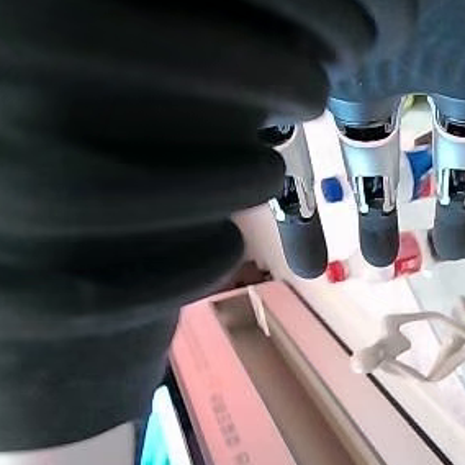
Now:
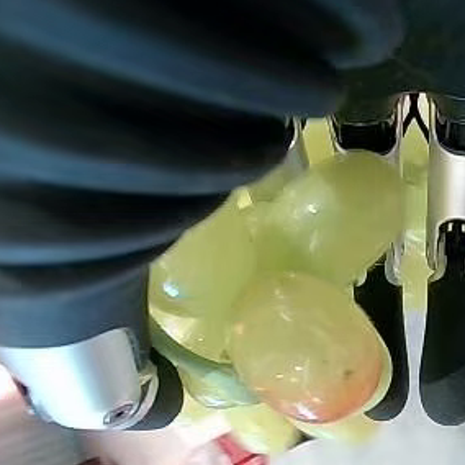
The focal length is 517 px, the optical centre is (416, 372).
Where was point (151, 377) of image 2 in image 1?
on the gripper
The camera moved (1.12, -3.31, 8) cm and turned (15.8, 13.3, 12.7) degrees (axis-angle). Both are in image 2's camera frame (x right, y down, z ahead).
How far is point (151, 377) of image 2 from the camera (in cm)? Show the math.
Match in image 1: it moves with the camera, so can't triangulate
Estimated depth ≈ 9.2 cm
